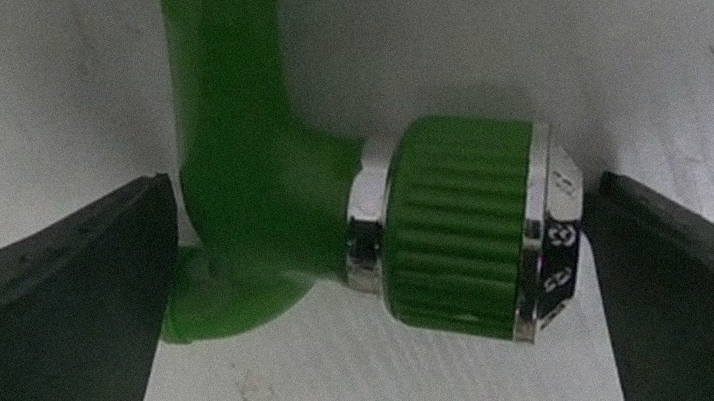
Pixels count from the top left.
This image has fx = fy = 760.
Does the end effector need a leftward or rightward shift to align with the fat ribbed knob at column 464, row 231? right
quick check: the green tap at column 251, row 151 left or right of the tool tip left
